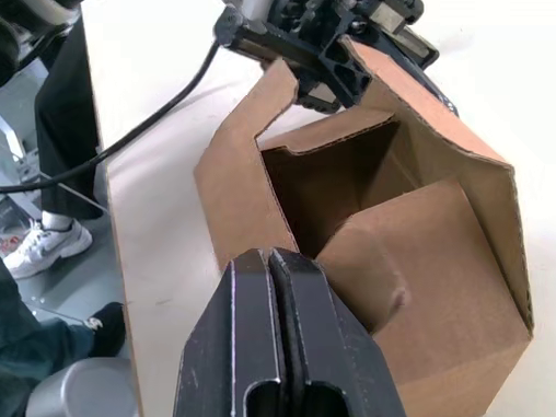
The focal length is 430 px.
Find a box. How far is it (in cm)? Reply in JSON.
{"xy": [425, 239], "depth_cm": 9.6}
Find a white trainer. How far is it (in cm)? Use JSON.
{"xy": [44, 246], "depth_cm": 126.0}
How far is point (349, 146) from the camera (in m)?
0.132
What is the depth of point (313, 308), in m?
0.070
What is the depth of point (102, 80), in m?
0.388
